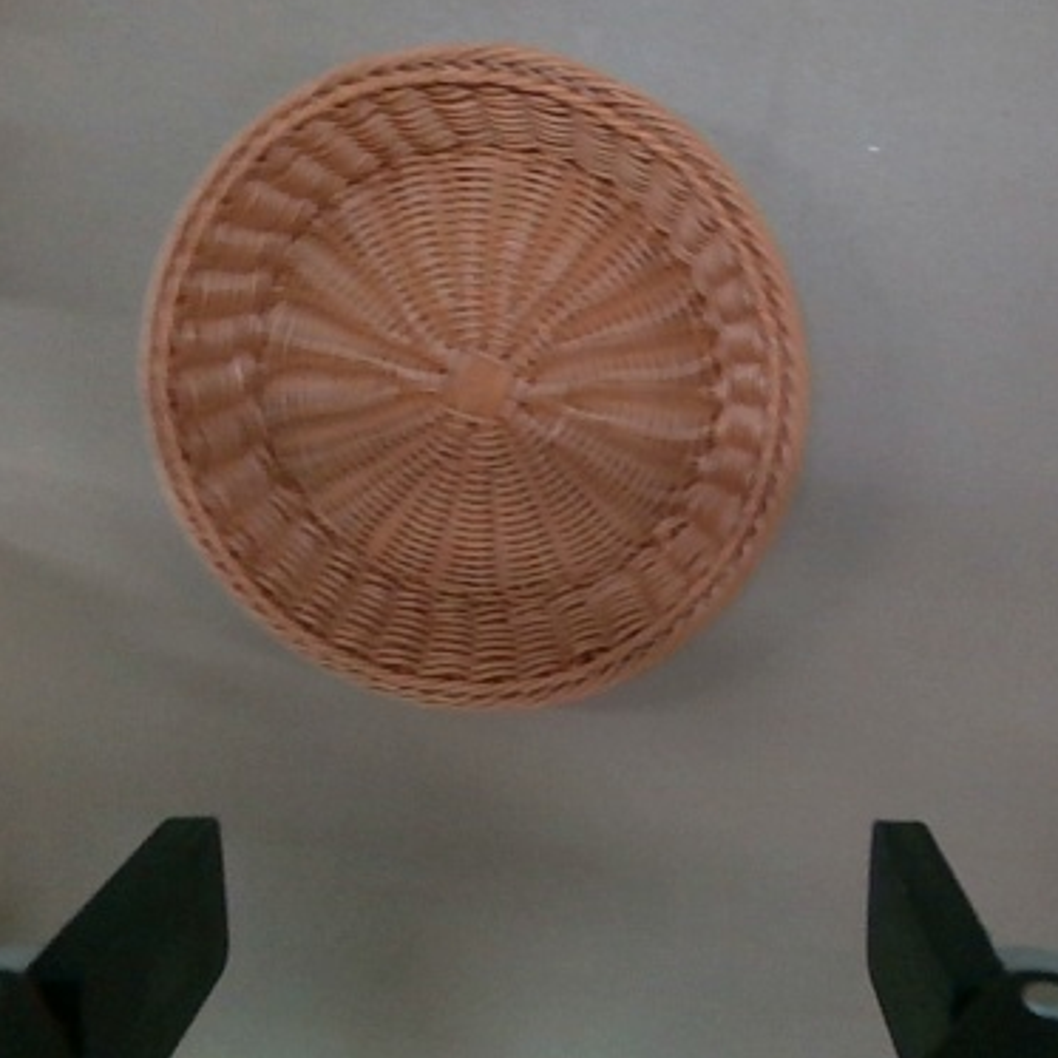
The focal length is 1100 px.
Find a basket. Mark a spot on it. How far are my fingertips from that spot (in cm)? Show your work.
Where the fingertips would meet: pixel (555, 838), depth ~ 16.3 cm
Basket: pixel (475, 355), depth ~ 51.8 cm
Forward = object depth - fingertip depth = 51.8 - 16.3 = 35.5 cm
Right of the fingertips ~ -6.4 cm
Down from the fingertips ~ -11.3 cm
Distance = sqrt(forward**2 + right**2 + down**2) = sqrt(35.5**2 + (-6.4)**2 + (-11.3)**2) = 37.8 cm
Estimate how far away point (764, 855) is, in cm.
58.7
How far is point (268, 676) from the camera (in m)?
0.570
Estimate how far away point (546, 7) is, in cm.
49.6
